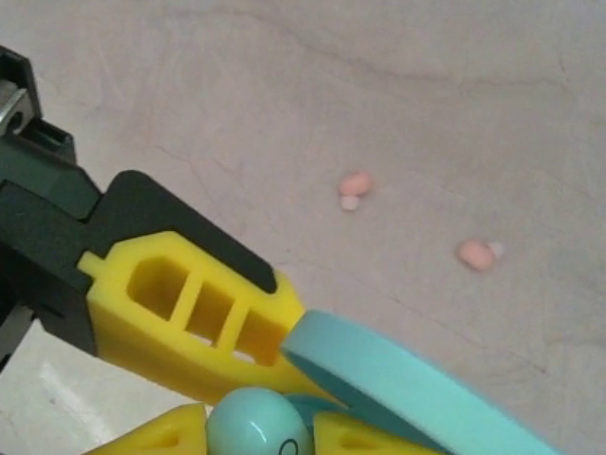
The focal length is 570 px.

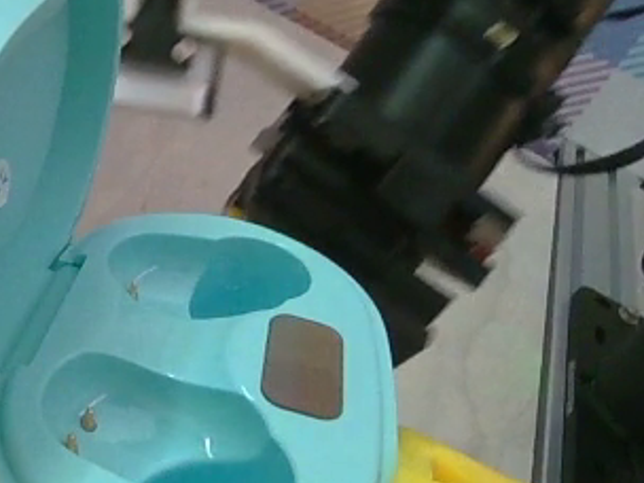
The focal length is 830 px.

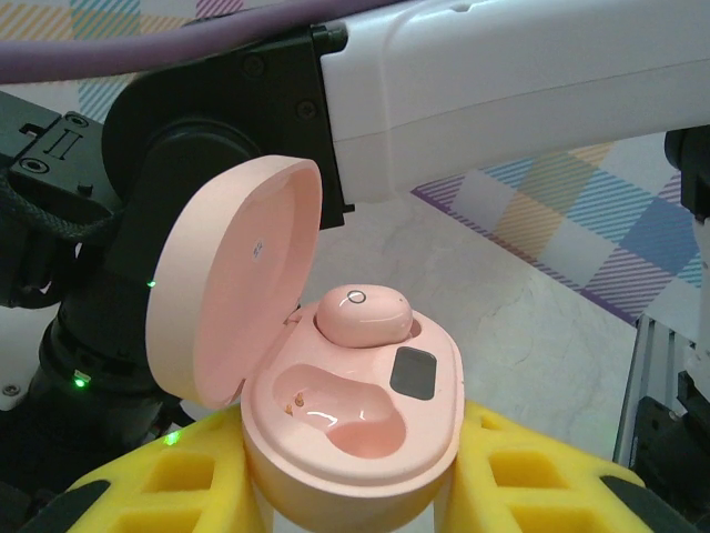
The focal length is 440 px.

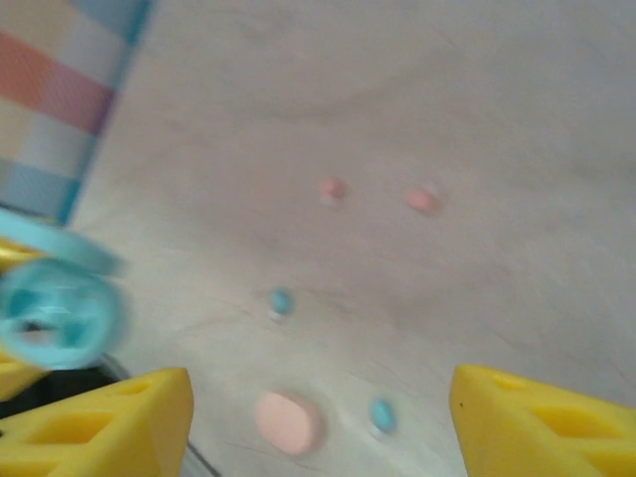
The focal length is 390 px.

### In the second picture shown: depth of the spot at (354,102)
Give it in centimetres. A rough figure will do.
about 21cm

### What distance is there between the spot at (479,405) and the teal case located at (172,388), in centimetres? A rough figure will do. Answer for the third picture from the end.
about 41cm

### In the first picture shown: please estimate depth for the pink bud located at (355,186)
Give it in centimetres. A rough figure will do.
about 37cm

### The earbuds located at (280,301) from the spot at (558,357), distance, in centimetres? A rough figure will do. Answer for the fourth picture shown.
about 22cm

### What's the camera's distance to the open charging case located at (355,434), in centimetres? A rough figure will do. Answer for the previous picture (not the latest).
about 7cm

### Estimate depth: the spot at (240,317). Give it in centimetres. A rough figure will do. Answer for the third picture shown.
about 8cm

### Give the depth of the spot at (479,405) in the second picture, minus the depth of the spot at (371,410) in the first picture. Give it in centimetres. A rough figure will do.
39cm

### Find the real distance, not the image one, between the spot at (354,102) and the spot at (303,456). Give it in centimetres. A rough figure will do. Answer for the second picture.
about 15cm

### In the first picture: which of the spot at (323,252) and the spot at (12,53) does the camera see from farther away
the spot at (323,252)

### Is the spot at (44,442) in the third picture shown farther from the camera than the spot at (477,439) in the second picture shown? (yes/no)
no

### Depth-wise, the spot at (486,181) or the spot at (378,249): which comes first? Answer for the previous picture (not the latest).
the spot at (378,249)

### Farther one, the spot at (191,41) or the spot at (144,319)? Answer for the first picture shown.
the spot at (191,41)

